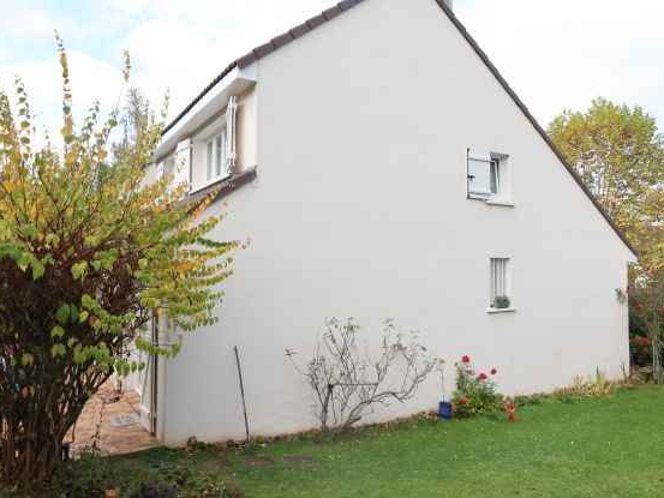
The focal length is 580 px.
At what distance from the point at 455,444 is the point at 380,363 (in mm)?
2236

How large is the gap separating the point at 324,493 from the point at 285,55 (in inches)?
286

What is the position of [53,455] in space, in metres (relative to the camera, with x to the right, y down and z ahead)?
(-3.10, 2.33, 6.99)

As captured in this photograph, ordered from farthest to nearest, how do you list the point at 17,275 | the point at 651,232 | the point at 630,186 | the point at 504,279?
the point at 630,186, the point at 651,232, the point at 504,279, the point at 17,275

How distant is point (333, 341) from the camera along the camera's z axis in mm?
10613

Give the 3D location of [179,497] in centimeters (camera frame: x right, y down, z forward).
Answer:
(-160, 265, 645)

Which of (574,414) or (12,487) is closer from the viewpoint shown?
(12,487)

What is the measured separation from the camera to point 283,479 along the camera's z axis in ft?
25.9

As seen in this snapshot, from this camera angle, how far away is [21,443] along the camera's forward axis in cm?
706

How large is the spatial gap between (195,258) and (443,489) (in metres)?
4.36

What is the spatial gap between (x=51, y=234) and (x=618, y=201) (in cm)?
2775

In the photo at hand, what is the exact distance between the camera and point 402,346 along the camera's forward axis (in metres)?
11.4

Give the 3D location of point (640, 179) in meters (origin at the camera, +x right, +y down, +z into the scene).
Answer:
(16.03, -3.62, 28.71)

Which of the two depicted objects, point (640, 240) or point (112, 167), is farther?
point (640, 240)

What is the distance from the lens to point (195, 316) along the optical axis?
24.3 feet

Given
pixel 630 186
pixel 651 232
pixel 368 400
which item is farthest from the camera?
pixel 630 186

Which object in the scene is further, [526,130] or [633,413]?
[526,130]

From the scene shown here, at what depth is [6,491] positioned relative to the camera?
22.1 ft

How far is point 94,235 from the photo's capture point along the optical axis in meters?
6.07

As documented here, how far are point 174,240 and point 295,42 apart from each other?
215 inches

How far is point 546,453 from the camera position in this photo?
28.7 ft

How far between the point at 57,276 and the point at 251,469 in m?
3.77

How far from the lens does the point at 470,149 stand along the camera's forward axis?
12513 mm
